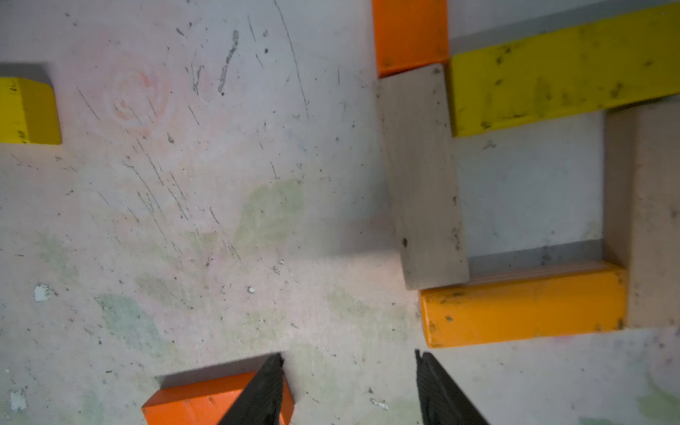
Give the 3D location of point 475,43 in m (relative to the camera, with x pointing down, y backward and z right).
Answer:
(-0.068, -0.111, 0.060)

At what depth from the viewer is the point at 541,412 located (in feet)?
0.433

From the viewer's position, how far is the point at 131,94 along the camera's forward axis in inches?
5.43

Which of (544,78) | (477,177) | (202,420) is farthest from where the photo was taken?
(202,420)

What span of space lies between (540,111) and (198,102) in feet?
0.518

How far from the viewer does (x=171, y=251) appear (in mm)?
149

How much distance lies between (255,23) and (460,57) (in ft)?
0.312

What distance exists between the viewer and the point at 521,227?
0.392ft

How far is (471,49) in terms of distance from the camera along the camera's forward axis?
0.111 metres

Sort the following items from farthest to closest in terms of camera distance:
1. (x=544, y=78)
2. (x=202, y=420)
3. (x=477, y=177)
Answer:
(x=202, y=420), (x=477, y=177), (x=544, y=78)

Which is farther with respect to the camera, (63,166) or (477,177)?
(63,166)

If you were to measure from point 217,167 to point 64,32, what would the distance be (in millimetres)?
102

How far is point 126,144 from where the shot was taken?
0.143m

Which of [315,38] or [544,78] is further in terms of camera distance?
[315,38]

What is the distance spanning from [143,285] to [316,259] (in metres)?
0.112

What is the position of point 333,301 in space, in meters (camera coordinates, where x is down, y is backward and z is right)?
(0.047, -0.139, -0.004)

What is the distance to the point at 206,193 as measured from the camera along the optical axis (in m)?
0.140

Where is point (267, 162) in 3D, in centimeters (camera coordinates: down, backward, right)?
(-2.4, -13.3, -3.7)

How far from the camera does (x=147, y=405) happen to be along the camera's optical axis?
0.152m

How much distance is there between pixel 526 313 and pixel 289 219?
4.86 inches

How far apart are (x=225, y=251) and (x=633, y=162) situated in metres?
0.194

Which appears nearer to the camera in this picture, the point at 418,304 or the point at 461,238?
the point at 461,238

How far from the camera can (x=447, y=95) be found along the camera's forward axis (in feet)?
0.349
